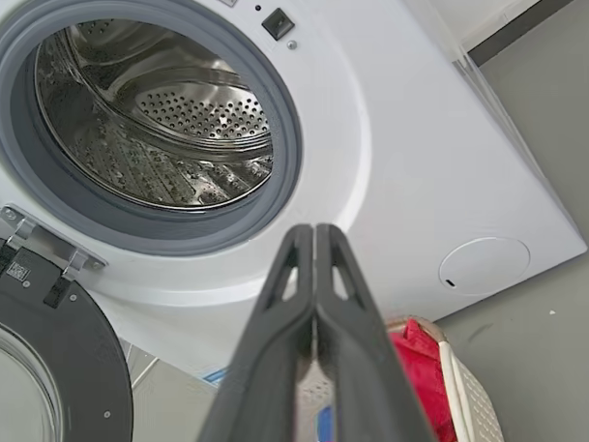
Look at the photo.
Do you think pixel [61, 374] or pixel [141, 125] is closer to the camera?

pixel [61, 374]

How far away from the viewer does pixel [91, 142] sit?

around 0.814 m

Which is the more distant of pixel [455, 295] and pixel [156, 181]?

pixel [156, 181]

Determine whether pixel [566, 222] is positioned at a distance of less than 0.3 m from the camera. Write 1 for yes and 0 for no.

0

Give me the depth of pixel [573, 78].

around 0.802 m

